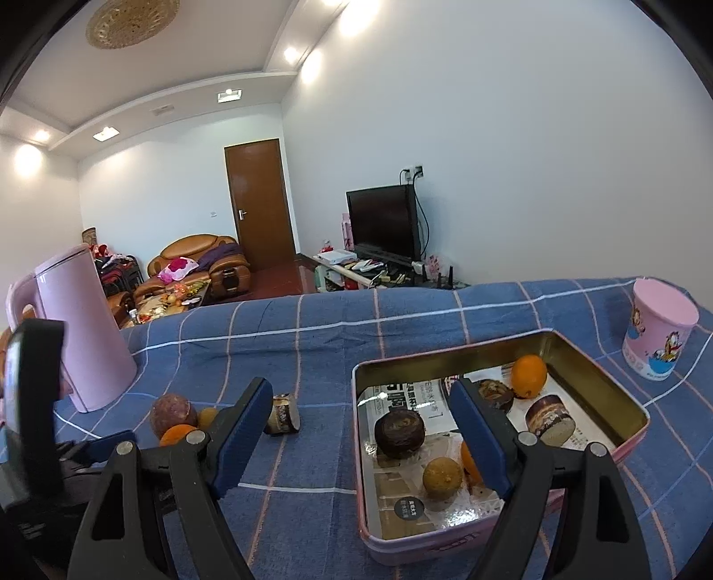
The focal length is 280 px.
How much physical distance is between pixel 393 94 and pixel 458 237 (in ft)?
3.483

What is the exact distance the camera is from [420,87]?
1179mm

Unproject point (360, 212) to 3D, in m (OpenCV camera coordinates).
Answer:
(0.008, -0.687, 1.909)

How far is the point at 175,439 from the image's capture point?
15.8cm

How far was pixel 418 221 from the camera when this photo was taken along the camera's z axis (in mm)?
1584

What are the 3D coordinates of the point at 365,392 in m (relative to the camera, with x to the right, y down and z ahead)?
(0.005, 0.074, 0.232)

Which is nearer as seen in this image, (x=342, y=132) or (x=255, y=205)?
(x=342, y=132)

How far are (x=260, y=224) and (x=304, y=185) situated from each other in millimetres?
1083

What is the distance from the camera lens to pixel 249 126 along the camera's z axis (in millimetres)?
3392

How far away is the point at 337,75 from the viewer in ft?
6.022

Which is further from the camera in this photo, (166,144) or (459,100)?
(166,144)

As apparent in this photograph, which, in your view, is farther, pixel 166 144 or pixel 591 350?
pixel 166 144

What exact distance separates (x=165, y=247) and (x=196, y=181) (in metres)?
1.095

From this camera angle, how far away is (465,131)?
1.068 m

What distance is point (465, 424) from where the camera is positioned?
9.1 centimetres

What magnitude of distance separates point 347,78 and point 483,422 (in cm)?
259.2

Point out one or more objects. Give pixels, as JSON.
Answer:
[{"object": "pink tin", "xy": [593, 370]}]

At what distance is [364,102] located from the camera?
1672mm
